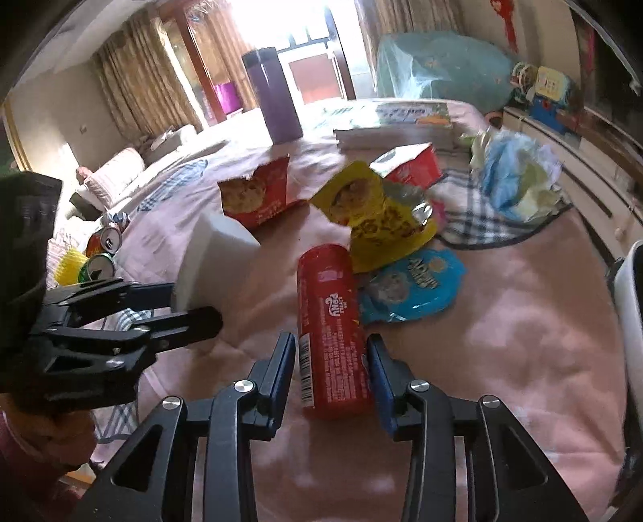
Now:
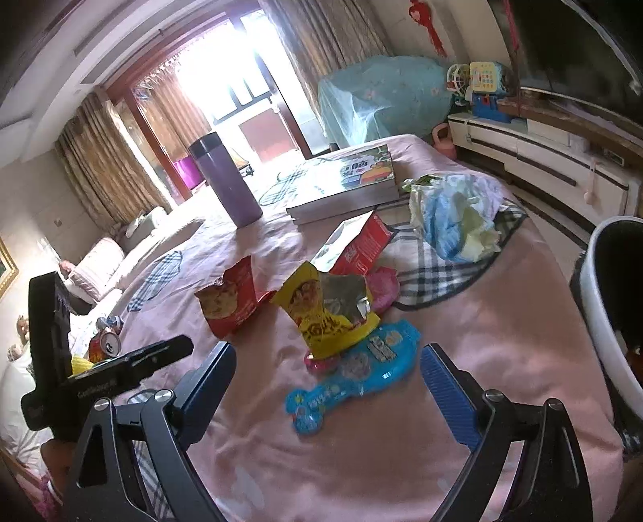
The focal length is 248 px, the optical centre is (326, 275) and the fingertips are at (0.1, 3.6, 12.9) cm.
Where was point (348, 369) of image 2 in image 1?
[381, 287]
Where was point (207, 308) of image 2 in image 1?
[228, 201]
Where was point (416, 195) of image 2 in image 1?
[481, 138]
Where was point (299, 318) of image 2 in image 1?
[344, 218]
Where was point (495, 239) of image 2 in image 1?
[554, 201]
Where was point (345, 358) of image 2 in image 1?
[377, 276]
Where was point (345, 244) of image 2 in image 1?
[400, 163]
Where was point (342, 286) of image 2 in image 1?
[399, 191]
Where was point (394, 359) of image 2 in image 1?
[436, 287]
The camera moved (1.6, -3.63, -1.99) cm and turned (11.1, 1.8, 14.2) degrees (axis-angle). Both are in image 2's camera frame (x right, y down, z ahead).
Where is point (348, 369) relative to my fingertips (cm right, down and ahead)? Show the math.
In image 1: (381, 287)
Lens distortion: too large to triangulate
Depth by eye ~ 15.5 cm
Right of the camera ~ 1.4 cm
Down from the camera ~ 6.2 cm
From the fingertips = (right, down, depth) - fingertips = (1.4, 6.2, 15.5) - (0.1, 3.6, 12.9) = (1.3, 2.6, 2.6) cm
Between the fingers? no
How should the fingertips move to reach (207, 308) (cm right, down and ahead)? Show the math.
In image 1: (228, 201)
Lens distortion: too large to triangulate
Depth by eye ~ 23.0 cm
Right of the camera ~ -12.1 cm
Down from the camera ~ 3.3 cm
From the fingertips = (right, down, depth) - fingertips = (-12.1, 3.3, 23.0) - (0.1, 3.6, 12.9) = (-12.2, -0.3, 10.1) cm
Between the fingers? no
